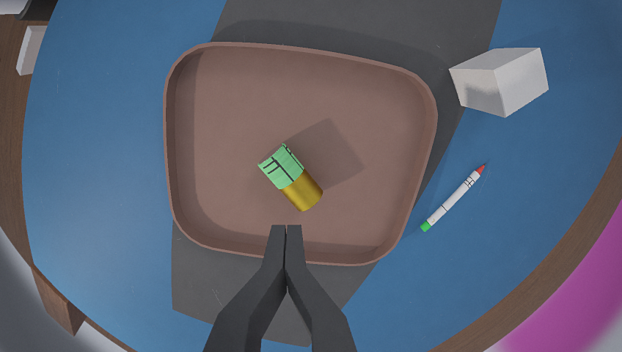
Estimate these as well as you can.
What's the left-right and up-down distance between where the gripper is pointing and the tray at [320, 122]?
22 millimetres right and 29 millimetres up should do it.

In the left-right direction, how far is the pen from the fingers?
It comes to 155 millimetres right.

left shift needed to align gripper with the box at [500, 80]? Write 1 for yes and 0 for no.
0

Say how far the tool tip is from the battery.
63 millimetres away.

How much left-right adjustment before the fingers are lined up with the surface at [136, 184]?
Roughly 167 millimetres left.

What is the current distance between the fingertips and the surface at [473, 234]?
The fingertips are 244 millimetres from the surface at [473, 234].

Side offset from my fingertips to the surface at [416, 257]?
Roughly 136 millimetres right.

